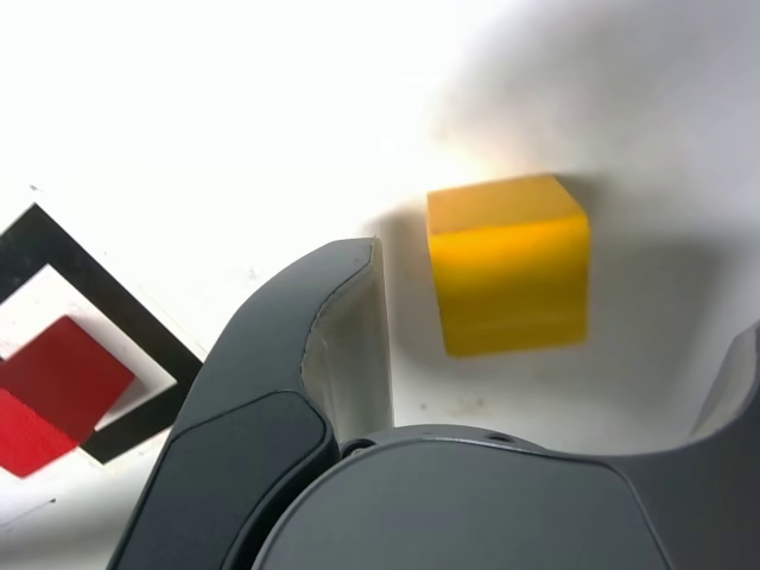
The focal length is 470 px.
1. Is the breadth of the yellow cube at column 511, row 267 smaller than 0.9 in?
No.
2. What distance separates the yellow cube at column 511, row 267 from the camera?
123 mm.
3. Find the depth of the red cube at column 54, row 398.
173 mm.
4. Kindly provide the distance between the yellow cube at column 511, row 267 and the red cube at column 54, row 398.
172 mm.
